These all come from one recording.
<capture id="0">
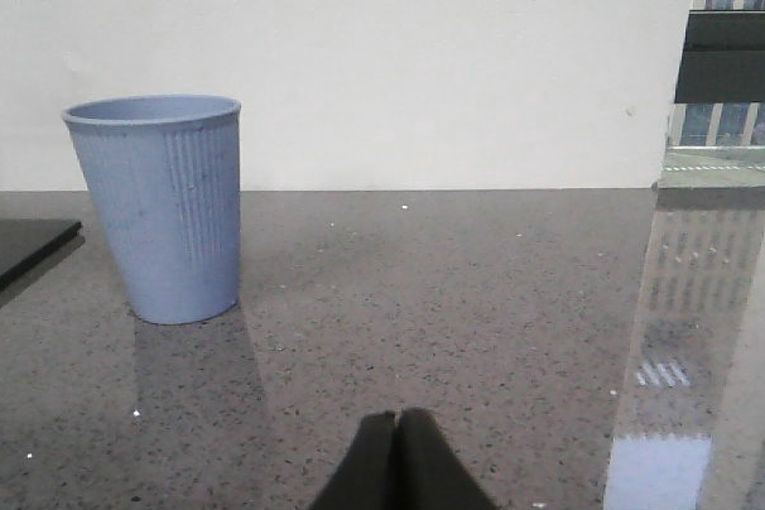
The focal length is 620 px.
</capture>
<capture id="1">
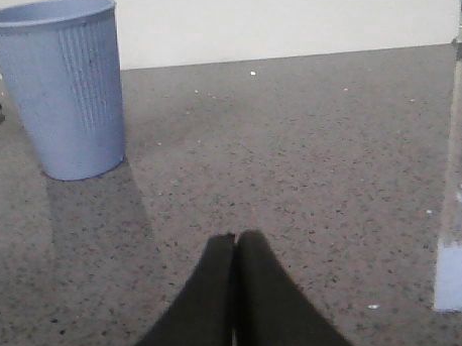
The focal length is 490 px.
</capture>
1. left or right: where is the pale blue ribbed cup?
Left.
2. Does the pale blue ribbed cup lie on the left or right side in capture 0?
Left.
